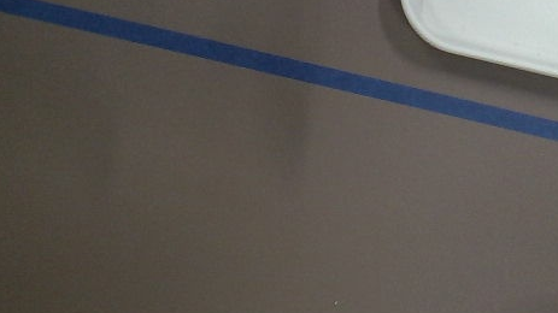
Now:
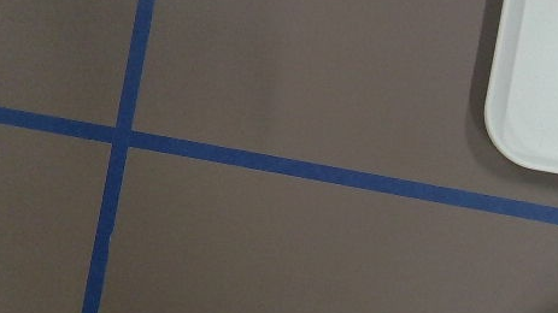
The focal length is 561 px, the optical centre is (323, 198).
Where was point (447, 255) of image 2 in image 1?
[352, 153]
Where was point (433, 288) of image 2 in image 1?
[334, 189]
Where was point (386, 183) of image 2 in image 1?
[284, 65]
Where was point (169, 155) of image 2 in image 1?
[27, 20]
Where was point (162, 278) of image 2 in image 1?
[16, 166]
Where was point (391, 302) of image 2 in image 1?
[284, 204]
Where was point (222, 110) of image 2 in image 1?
out of view
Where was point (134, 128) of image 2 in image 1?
out of view
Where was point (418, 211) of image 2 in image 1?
[321, 100]
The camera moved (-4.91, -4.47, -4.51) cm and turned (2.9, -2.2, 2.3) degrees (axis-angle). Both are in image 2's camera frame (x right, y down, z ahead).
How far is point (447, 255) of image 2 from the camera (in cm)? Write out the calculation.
In image 1: (352, 153)
Lens distortion: small
Without the rotation = (352, 153) rotated by (-2.9, 2.2, -2.3) degrees = (372, 180)
Parallax in x = 372 − 447 = -75 px
Pixels from centre = 372 − 323 = 49 px
Depth = (focal length × move right − pixels from centre × move ahead) ÷ parallax = (561 × (-4.91) − 49 × (-4.51)) ÷ (-75) = (-2754.51 − (-220.99)) ÷ (-75) = -2533.52 ÷ (-75) = 33.8 cm
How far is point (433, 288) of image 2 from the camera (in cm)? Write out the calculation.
In image 1: (334, 189)
Lens distortion: small
Without the rotation = (334, 189) rotated by (-2.9, 2.2, -2.3) degrees = (356, 217)
Parallax in x = 356 − 433 = -77 px
Pixels from centre = 356 − 323 = 33 px
Depth = (focal length × move right − pixels from centre × move ahead) ÷ parallax = (561 × (-4.91) − 33 × (-4.51)) ÷ (-77) = (-2754.51 − (-148.83)) ÷ (-77) = -2605.68 ÷ (-77) = 33.8 cm
